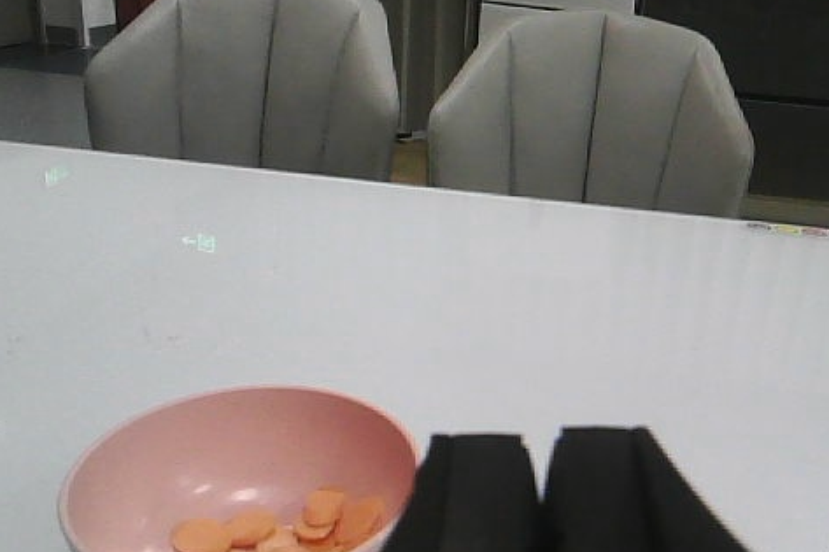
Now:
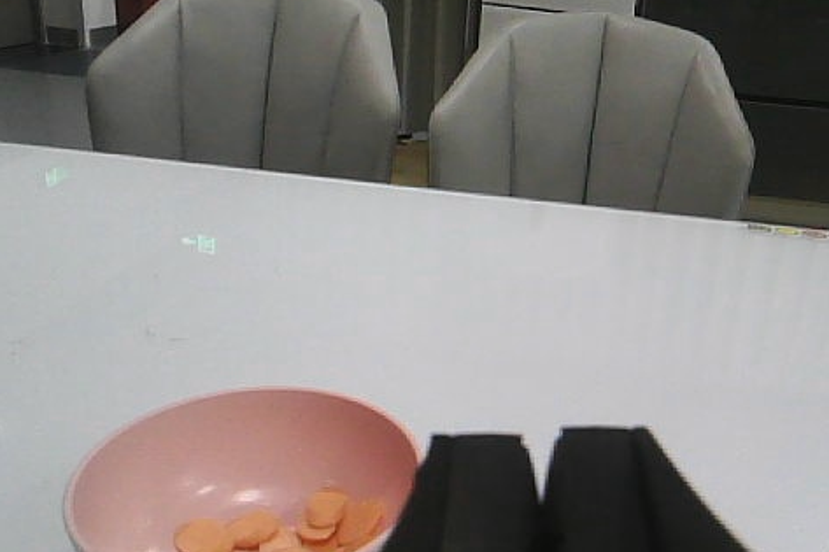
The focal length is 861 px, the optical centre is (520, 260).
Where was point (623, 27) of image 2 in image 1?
[622, 25]
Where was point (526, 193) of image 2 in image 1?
[526, 192]
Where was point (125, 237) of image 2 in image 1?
[123, 235]
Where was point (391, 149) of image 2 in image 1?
[390, 148]
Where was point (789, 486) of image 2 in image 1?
[789, 484]
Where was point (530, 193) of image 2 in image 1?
[529, 192]
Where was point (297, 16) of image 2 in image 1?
[295, 14]
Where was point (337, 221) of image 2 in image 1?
[336, 220]
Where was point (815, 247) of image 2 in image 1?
[815, 246]
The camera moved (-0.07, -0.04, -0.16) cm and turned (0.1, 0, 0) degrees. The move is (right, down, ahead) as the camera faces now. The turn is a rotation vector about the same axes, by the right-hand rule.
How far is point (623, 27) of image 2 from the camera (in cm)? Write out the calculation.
In image 1: (622, 25)
Lens distortion: small
Corrected for the turn = (622, 25) rotated by (-0.1, 0, 0) degrees = (622, 27)
Parallax in x = 622 − 623 = -1 px, too small to triangulate
Depth by eye ≈ 133.3 cm
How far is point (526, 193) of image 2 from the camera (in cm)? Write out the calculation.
In image 1: (526, 192)
Lens distortion: small
Corrected for the turn = (526, 192) rotated by (-0.1, 0, 0) degrees = (526, 194)
Parallax in y = 194 − 193 = 1 px, too small to triangulate
Depth by eye ≈ 133.7 cm
